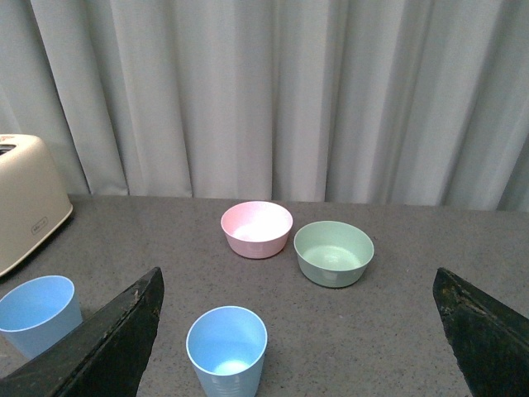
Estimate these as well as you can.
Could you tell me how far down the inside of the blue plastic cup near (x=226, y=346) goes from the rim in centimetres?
approx. 7.1 cm
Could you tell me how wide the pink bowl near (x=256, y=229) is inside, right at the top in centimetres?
approx. 11.5 cm
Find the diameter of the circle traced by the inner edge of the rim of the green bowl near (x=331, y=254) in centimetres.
approx. 11.2 cm
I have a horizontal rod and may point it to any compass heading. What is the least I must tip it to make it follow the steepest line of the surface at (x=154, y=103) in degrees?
approx. 85 degrees
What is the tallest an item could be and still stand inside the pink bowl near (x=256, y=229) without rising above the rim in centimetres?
approx. 4.4 cm
